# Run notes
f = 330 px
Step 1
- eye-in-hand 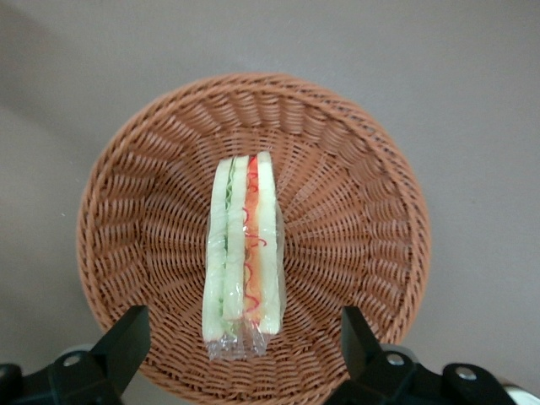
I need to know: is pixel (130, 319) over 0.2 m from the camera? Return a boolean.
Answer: False
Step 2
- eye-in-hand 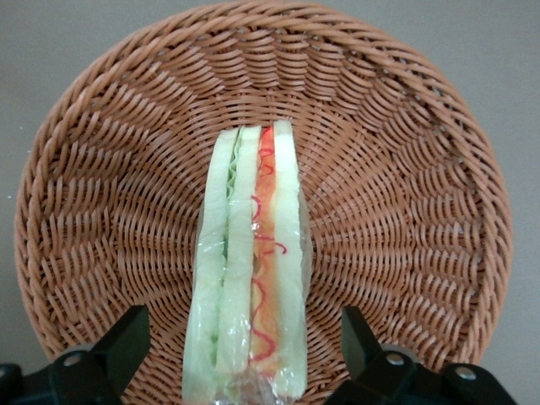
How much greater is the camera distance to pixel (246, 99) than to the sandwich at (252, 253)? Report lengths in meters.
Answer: About 0.074 m further away.
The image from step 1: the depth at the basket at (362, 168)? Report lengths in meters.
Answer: 0.281 m, roughly.
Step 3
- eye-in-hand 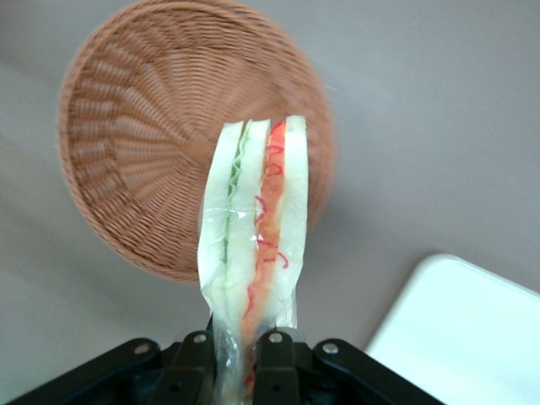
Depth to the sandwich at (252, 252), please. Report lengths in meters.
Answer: Looks like 0.137 m.
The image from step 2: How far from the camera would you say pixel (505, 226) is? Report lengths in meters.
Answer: Depth: 0.184 m.
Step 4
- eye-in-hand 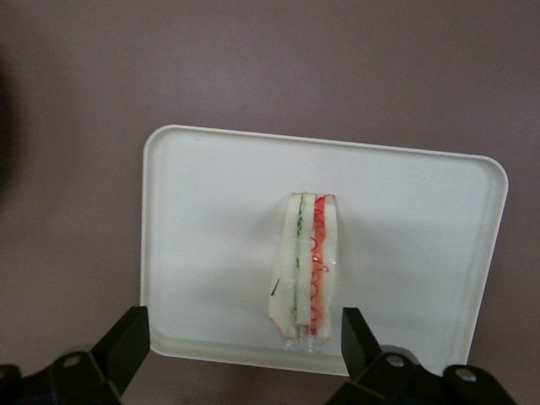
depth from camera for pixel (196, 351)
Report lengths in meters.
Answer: Depth: 0.390 m.
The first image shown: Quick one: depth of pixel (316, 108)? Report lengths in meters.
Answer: The depth is 0.254 m.
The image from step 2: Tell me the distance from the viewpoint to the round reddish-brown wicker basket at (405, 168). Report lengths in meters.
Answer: It's roughly 0.222 m from the lens.
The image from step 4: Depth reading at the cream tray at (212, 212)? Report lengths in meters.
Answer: It's roughly 0.358 m from the lens.
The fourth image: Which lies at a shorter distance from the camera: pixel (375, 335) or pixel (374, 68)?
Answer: Closer: pixel (374, 68)
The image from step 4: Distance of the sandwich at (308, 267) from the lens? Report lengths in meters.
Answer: It's roughly 0.333 m from the lens.
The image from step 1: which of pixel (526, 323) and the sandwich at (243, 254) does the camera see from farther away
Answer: Looks like pixel (526, 323).
